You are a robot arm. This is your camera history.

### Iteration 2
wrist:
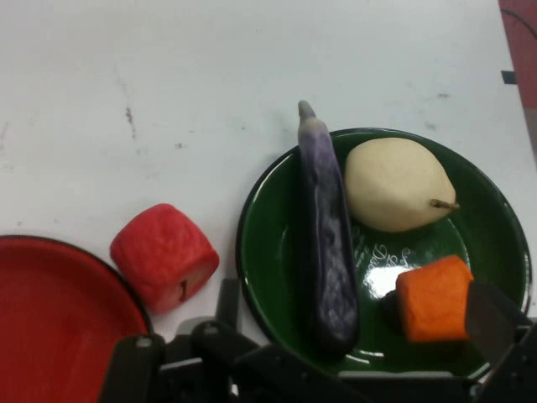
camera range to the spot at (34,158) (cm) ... 46.1
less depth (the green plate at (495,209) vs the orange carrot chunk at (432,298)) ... orange carrot chunk
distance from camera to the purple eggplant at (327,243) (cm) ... 37.1
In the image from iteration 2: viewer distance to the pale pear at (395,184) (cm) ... 38.0

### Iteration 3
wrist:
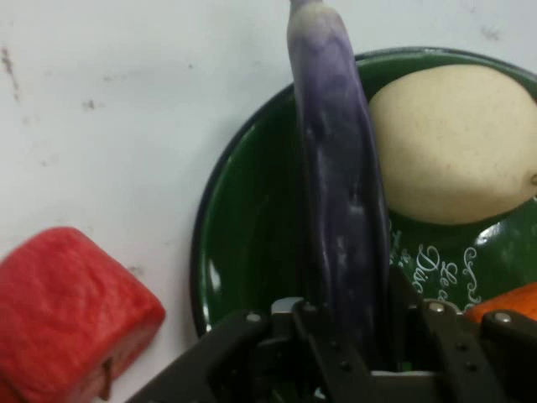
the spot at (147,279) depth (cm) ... 26.2
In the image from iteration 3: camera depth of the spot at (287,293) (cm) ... 25.3
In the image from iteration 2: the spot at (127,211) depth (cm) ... 43.7
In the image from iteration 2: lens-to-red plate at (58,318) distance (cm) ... 38.2
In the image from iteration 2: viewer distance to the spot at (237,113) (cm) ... 48.8
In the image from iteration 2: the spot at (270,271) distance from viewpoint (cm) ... 39.9
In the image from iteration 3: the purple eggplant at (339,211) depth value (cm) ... 16.4
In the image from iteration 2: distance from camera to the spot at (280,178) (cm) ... 42.3
